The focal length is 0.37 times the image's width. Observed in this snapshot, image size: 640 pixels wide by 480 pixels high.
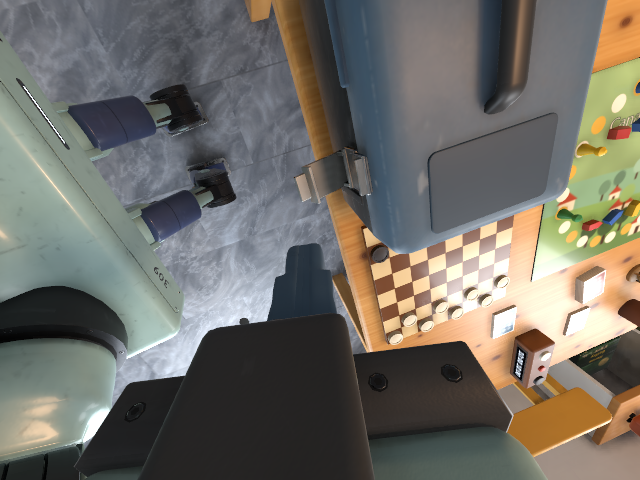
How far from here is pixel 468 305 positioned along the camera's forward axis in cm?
57.5

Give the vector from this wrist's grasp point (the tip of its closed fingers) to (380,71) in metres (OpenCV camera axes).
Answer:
(0.051, -0.134, 0.023)

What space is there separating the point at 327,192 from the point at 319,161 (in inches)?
1.39

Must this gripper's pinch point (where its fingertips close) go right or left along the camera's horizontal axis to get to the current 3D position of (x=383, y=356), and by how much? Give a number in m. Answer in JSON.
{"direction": "right", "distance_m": 0.024}

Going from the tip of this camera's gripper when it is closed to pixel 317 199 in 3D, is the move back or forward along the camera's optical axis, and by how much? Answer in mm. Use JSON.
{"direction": "forward", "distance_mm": 111}

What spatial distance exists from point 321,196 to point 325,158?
0.133 ft

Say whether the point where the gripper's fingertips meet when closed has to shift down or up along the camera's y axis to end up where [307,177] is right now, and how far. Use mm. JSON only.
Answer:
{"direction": "up", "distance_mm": 79}

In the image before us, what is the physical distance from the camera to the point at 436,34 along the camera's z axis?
17.7 centimetres

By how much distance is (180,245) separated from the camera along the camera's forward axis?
1131 millimetres

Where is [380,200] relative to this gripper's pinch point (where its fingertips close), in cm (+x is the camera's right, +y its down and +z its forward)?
(6.6, -5.3, 8.8)

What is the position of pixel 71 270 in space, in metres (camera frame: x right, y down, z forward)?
(-0.263, 0.032, 0.269)

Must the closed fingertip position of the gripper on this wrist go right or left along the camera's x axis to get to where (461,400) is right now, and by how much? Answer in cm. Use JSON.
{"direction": "right", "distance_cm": 3.9}

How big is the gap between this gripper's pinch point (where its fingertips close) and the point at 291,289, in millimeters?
45

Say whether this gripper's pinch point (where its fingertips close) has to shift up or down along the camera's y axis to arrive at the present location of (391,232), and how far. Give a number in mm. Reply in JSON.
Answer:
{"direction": "up", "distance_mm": 22}

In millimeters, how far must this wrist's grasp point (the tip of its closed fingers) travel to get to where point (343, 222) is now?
276

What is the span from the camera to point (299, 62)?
31.7 centimetres

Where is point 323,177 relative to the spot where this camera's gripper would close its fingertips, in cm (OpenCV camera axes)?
(1.1, -8.3, 12.0)

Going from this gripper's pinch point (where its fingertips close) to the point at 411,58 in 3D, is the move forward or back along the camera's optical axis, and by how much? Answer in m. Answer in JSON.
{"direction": "forward", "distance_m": 0.023}

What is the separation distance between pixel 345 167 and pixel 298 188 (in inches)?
2.40

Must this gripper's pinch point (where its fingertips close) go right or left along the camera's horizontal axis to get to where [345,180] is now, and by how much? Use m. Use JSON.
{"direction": "right", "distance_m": 0.037}
